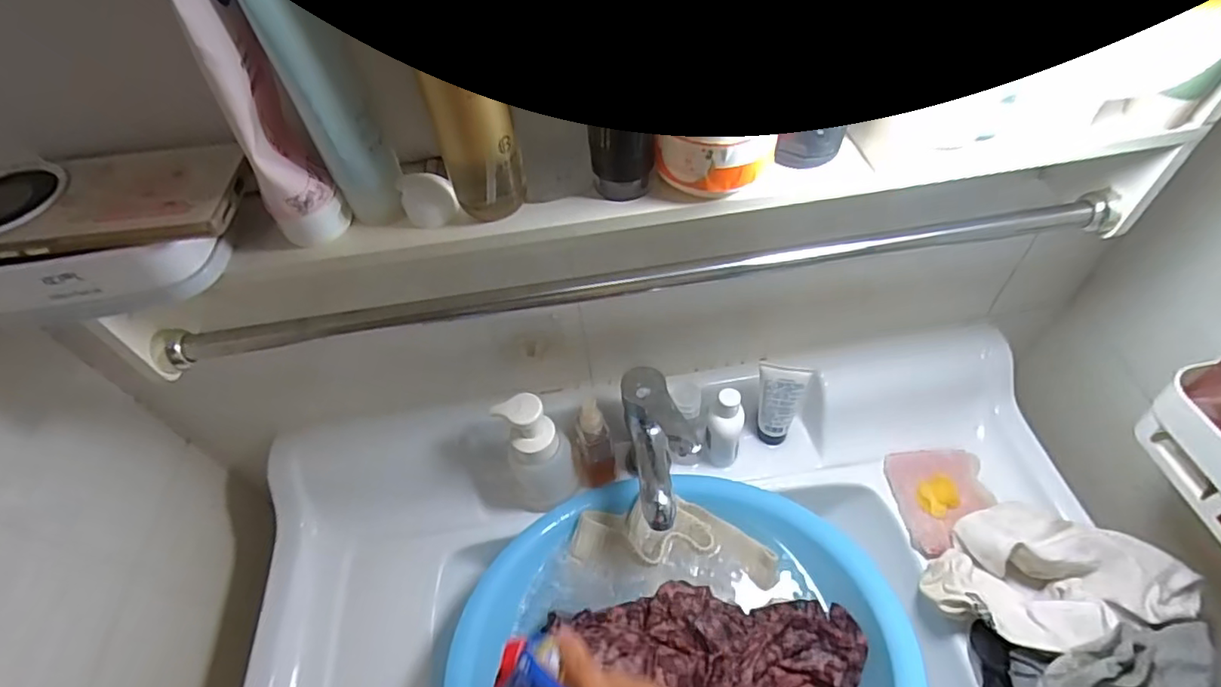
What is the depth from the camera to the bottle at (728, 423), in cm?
62.5
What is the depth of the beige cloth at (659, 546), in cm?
59.8
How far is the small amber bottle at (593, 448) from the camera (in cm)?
60.2
